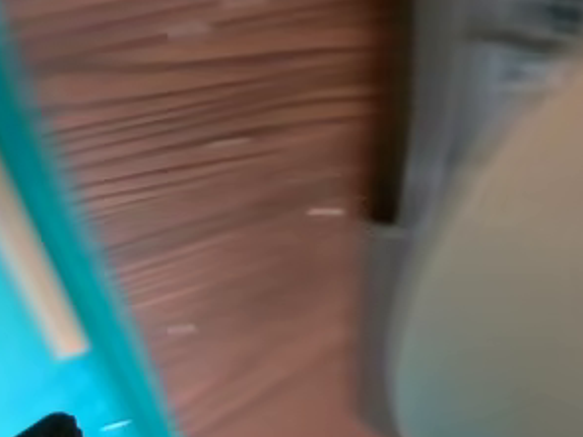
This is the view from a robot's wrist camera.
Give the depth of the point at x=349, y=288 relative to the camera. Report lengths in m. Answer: 0.345 metres.
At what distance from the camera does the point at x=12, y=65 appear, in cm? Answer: 19.5 centimetres.
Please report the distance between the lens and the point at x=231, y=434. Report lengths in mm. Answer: 335 millimetres.
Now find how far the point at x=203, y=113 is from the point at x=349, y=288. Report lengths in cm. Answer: 14.3 centimetres.
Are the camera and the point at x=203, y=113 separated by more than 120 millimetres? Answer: Yes.
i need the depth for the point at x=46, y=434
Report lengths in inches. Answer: 3.3 inches.
